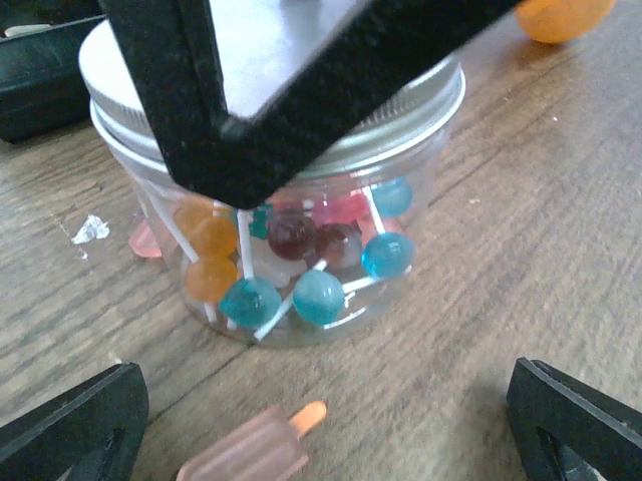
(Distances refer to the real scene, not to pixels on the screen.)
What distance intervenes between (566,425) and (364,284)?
0.052 metres

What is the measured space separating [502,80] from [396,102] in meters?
0.193

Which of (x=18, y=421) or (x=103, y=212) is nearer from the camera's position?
(x=18, y=421)

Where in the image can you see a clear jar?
(291, 251)

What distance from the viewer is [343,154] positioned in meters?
0.066

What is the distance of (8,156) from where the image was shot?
0.177 meters

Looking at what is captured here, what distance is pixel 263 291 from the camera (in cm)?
9.5

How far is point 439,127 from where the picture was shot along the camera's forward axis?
0.246 feet

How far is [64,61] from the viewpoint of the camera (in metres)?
0.164

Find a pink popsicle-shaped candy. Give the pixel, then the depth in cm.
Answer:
(247,456), 9.2 cm

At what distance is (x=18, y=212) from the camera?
0.496 ft

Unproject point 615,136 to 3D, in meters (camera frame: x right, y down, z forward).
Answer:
(0.135, -0.050, 0.180)

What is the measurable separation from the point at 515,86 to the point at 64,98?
0.227m

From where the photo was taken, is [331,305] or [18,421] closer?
[18,421]

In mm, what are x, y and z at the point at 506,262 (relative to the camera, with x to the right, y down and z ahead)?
(60, 6, 131)

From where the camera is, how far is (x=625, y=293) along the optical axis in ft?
0.398

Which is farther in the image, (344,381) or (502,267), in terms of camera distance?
(502,267)

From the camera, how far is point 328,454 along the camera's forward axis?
92 mm

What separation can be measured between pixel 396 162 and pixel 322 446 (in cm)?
6.8
